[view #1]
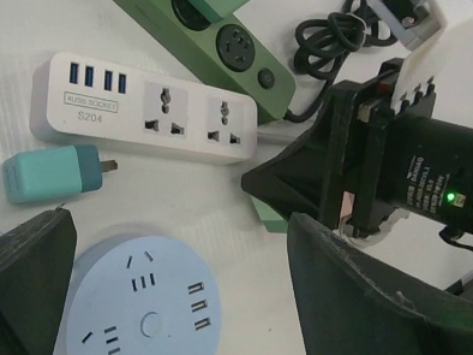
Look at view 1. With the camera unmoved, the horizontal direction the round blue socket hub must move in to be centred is right.
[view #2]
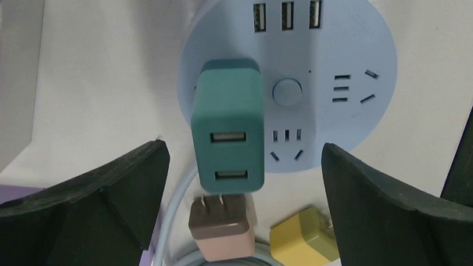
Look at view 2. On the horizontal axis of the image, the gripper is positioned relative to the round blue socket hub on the left.
